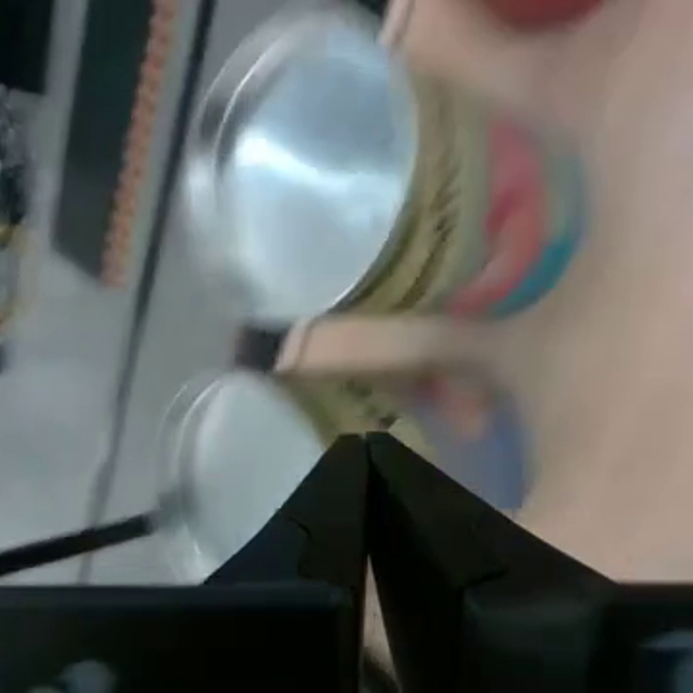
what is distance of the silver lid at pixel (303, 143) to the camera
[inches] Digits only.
5.5
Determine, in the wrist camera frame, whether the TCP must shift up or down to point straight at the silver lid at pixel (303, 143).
up
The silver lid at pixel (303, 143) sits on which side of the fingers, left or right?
left
